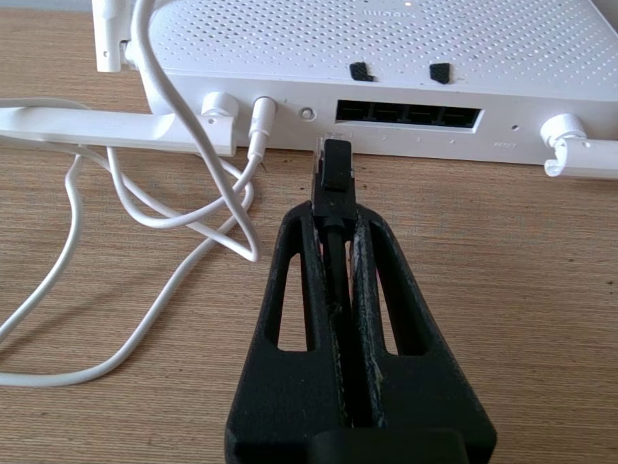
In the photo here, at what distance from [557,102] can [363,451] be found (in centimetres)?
16.5

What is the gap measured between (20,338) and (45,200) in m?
0.059

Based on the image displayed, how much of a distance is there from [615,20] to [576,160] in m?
0.154

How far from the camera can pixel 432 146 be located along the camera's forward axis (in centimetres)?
19.4

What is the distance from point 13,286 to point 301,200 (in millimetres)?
109

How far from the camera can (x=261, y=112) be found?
172 mm

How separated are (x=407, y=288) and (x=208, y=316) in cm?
7.7

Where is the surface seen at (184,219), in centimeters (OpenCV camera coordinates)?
(-4.1, -0.4, 14.5)

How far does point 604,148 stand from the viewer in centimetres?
17.0

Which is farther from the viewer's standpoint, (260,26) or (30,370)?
(260,26)

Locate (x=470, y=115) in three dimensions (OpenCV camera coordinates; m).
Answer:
(0.066, -0.048, 0.187)

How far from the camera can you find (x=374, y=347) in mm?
81

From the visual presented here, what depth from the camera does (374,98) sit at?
17.6 cm

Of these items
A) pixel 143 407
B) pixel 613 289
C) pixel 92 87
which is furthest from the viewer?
pixel 92 87

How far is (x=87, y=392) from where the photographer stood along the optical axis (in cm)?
13.0

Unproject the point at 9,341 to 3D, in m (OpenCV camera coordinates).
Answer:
(-0.097, 0.035, 0.139)

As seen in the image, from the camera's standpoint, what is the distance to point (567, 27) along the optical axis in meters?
0.201

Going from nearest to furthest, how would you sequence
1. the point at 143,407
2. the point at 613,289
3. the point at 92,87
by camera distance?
the point at 143,407
the point at 613,289
the point at 92,87

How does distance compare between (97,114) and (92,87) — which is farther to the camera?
(92,87)

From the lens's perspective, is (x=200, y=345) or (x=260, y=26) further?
(x=260, y=26)

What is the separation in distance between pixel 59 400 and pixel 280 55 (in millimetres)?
145

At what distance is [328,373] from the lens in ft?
0.250

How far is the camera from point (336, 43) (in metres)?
0.186
